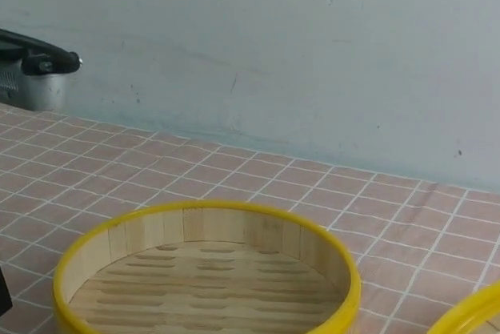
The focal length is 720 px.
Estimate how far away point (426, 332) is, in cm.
56.6
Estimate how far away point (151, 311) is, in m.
0.559
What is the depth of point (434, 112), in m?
0.779
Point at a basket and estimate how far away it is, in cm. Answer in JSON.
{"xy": [208, 287], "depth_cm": 59.1}
